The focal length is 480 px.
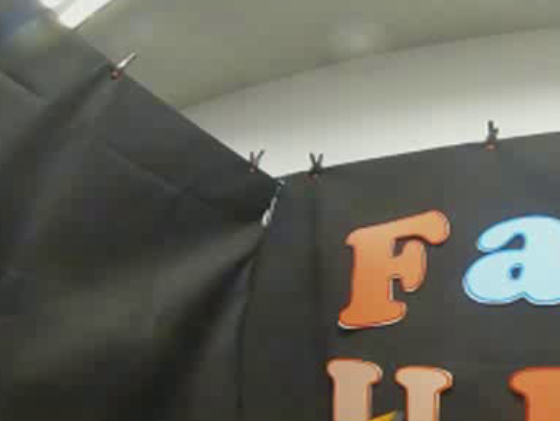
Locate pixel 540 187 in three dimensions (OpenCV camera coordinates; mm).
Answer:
(481, -57, 794)

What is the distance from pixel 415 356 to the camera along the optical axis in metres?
0.790

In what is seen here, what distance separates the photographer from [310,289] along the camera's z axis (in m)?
1.075

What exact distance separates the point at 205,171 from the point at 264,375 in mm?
559

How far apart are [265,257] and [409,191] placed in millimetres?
428

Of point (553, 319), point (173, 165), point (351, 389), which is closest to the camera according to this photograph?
point (553, 319)

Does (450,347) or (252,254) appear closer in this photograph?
(450,347)

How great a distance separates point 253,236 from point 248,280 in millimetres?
134

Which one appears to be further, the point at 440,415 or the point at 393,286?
the point at 393,286

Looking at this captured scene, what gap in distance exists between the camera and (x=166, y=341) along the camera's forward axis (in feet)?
3.442

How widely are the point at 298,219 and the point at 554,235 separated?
0.665 m

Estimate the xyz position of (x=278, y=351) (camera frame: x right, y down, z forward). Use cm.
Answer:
(-2.2, 34.9, 104.2)

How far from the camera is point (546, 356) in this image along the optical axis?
618 mm

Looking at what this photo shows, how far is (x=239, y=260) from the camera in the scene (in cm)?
123.6

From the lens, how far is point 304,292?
108.2 cm

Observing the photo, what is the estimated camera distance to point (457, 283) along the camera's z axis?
809mm

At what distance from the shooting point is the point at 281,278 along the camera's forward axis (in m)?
1.155

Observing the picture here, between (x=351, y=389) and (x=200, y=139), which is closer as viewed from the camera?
(x=351, y=389)

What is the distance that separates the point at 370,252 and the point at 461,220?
0.710ft

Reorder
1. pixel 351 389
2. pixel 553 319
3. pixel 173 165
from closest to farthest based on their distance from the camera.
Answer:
pixel 553 319
pixel 351 389
pixel 173 165

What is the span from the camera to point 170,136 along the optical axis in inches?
43.59

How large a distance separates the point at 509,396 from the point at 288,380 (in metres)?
0.501

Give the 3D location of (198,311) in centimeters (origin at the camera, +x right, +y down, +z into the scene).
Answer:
(-21.2, 25.6, 112.7)
